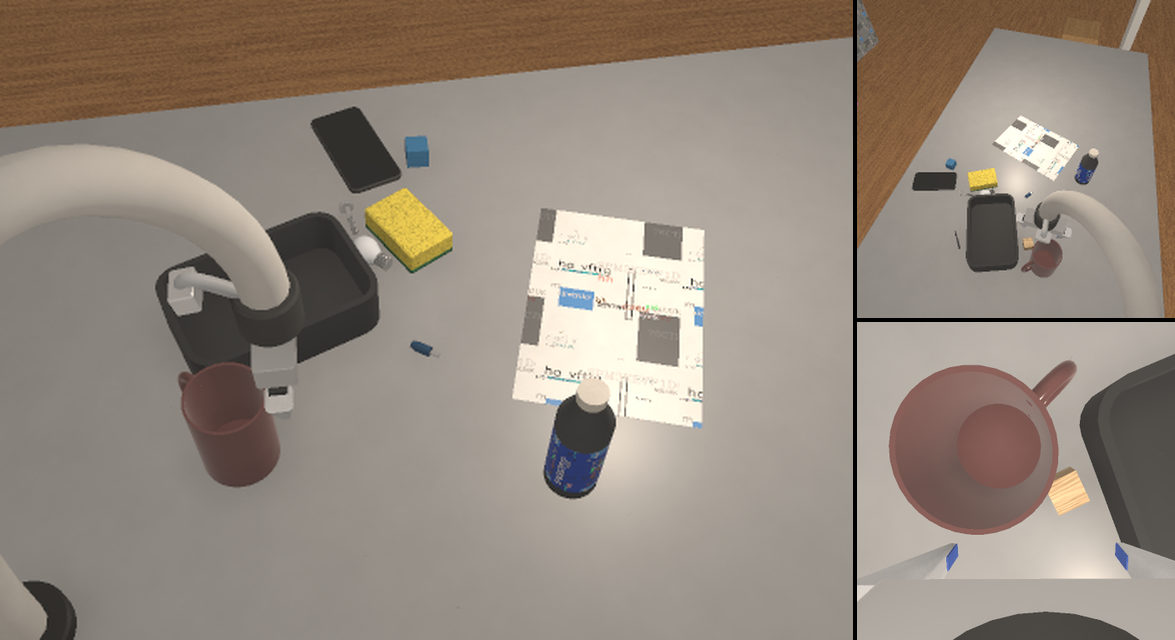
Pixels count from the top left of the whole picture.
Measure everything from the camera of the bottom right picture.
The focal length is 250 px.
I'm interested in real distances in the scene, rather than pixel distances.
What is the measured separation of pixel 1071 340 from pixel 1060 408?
58 mm

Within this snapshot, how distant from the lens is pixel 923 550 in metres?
0.256

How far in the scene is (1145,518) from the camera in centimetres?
23.6

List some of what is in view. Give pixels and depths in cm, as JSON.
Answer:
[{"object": "mug", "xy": [977, 446], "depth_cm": 23.2}, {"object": "cube", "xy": [1067, 491], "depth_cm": 20.9}]

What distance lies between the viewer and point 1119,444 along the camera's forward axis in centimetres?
22.6

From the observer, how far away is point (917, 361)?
226 mm

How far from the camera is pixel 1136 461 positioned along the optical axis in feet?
0.746

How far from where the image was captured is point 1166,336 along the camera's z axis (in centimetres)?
21.1

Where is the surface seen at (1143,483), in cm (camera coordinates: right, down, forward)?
(12.2, 0.2, 23.1)

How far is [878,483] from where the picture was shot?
246mm

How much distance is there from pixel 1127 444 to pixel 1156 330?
0.101 metres

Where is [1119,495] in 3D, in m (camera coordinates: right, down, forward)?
(0.078, 0.011, 0.183)

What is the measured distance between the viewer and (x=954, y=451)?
22.6 cm
